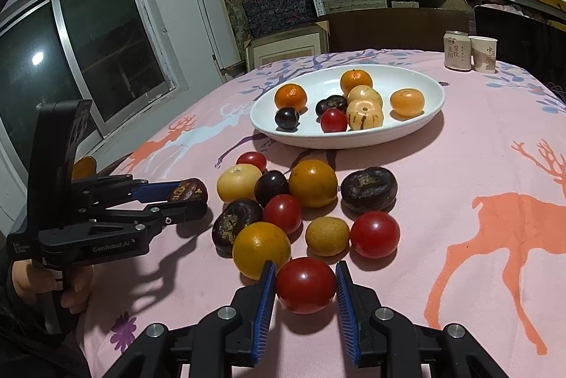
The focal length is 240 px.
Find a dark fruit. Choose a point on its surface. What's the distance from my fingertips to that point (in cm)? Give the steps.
Where the fingertips would meet: pixel (308, 273), depth ≈ 12.9 cm
Dark fruit: pixel (367, 189), depth ≈ 17.0 cm
Ahead = object depth - fingertip depth = 17.0 - 12.9 = 4.1 cm
Right of the fingertips ≈ 4.2 cm
Down from the fingertips ≈ -4.9 cm
Distance = √(ahead² + right² + down²) = √(4.1² + 4.2² + (-4.9)²) = 7.6 cm
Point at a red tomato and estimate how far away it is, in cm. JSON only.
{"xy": [305, 282], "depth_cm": 10.6}
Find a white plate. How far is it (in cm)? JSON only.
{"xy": [319, 84], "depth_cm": 37.7}
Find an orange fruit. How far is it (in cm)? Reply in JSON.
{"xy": [290, 95], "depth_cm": 30.1}
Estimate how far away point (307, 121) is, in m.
0.30
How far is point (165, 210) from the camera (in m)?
0.17
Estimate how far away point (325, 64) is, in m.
0.57
